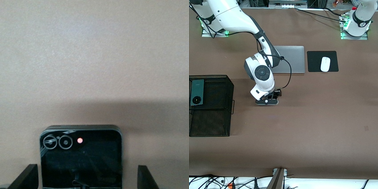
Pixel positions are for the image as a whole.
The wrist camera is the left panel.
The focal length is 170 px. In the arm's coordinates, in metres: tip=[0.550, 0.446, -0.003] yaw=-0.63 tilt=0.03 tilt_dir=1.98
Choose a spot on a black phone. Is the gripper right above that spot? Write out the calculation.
Black phone: at (80, 170)
Spot straight below the gripper: (89, 169)
Gap right in the picture ≈ -0.006 m
Gap up in the picture ≈ 0.005 m
Picture right, in the arm's axes = (cos(yaw), sin(yaw)) = (cos(-0.63), sin(-0.63)) = (0.808, -0.589)
Picture up, in the arm's axes = (-sin(yaw), cos(yaw)) = (0.589, 0.808)
Move = gap right · picture right + gap up · picture up = -0.006 · (0.808, -0.589) + 0.005 · (0.589, 0.808) = (-0.002, 0.008) m
Target = tip + move = (0.550, 0.446) + (-0.002, 0.008) = (0.548, 0.454) m
Distance to move = √((-0.002)² + 0.008²) = 0.008 m
Lined up (within 0.02 m)? 0.008 < 0.02, so yes
